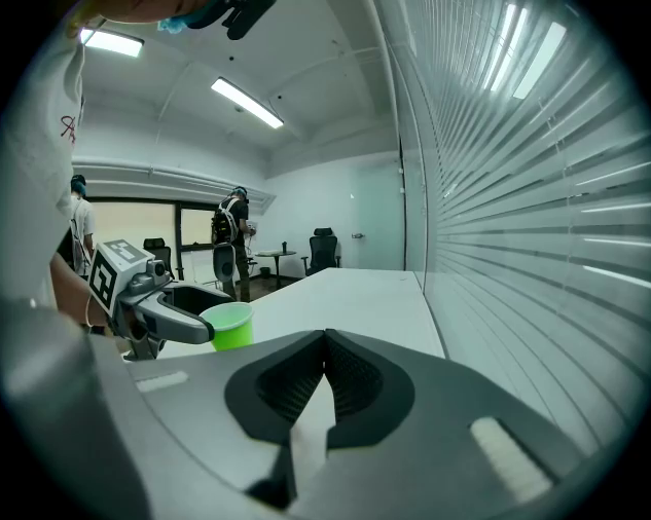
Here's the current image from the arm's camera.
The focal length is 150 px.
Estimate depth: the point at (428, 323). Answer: ~14.3in.
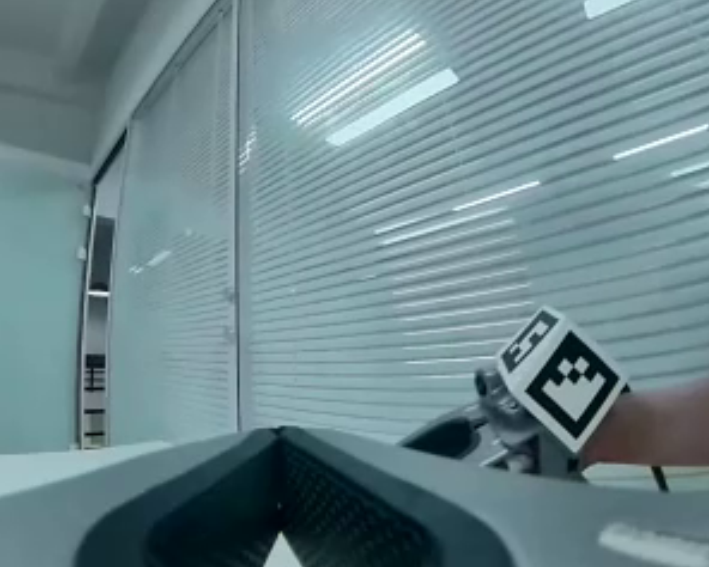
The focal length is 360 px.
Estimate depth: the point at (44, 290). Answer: ~73.5in.
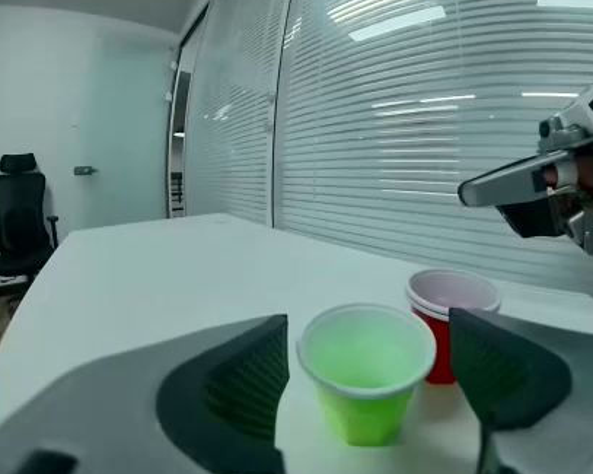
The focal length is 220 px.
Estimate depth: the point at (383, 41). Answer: ~14.7in.
